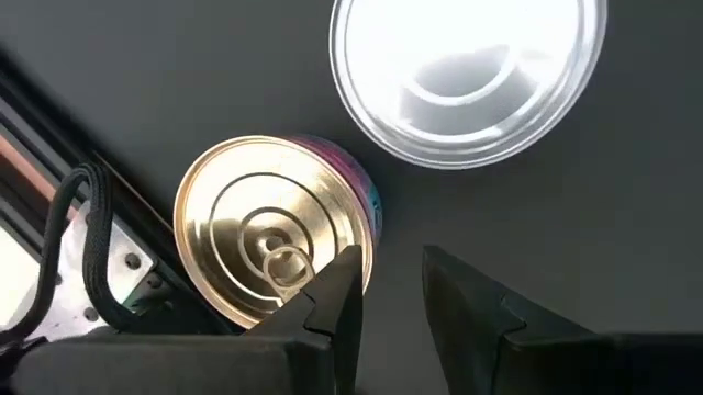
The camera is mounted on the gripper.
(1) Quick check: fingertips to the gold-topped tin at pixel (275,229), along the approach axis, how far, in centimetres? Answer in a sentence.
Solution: The along-axis distance from the fingertips to the gold-topped tin at pixel (275,229) works out to 2 cm.
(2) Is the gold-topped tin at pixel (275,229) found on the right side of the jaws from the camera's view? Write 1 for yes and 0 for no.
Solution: 0
